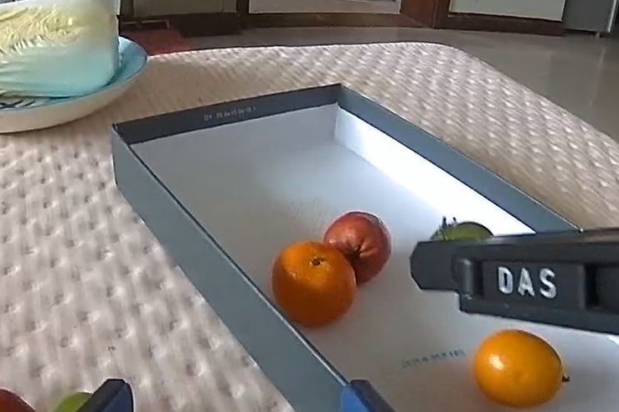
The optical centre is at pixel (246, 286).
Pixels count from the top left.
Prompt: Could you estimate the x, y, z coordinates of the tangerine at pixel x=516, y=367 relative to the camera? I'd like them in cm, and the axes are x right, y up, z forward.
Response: (11.1, -4.8, 23.0)

